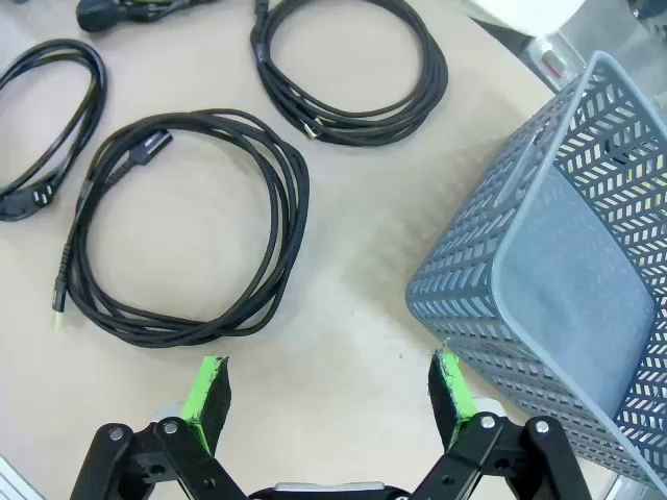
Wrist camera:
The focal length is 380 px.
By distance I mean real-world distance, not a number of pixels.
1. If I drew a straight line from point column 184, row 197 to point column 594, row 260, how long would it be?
36.4cm
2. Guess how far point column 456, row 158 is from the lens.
29.2cm
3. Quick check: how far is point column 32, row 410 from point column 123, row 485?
22.4cm
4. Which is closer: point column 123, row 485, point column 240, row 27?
point column 123, row 485
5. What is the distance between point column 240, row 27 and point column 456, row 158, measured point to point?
21.4cm
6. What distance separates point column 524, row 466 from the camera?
8.4cm
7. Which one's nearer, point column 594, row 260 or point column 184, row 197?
point column 184, row 197
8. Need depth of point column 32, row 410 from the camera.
20.2cm
